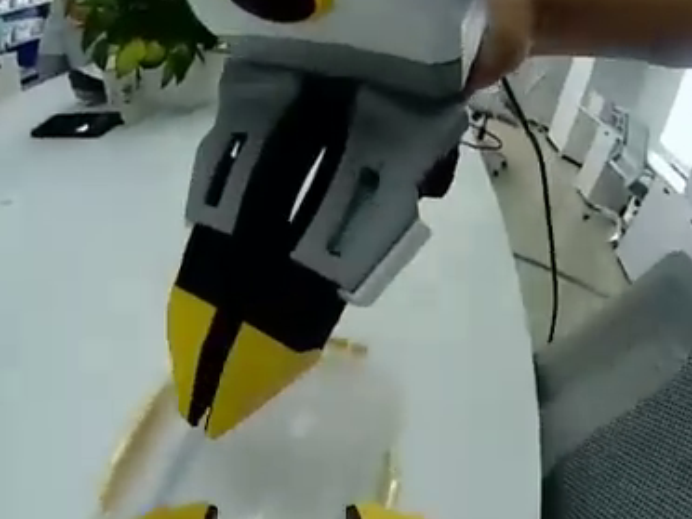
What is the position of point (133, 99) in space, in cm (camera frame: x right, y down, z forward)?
(-37.6, -31.6, 61.5)

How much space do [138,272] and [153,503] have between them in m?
0.20

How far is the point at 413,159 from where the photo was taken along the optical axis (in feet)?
0.35

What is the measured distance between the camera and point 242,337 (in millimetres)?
118

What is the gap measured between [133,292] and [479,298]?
317 mm

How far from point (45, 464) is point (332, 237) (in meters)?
0.22

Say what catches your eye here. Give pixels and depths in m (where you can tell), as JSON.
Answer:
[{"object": "chair", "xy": [663, 497]}, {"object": "plant", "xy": [140, 17], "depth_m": 0.486}, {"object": "food container", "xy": [289, 497], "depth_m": 0.191}]

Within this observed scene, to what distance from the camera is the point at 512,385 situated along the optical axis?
11.64 inches

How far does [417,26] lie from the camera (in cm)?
7.6

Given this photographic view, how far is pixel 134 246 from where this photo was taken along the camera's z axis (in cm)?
32.8

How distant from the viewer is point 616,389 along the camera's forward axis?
0.800ft

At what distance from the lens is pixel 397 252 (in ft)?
0.35

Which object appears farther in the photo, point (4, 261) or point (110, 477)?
point (4, 261)

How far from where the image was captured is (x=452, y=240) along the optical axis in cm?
44.6

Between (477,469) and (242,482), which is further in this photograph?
(477,469)

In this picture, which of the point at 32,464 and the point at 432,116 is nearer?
the point at 432,116

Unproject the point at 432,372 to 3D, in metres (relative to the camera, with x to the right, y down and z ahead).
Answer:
(0.068, 0.084, 0.287)

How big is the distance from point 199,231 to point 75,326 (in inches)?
8.04
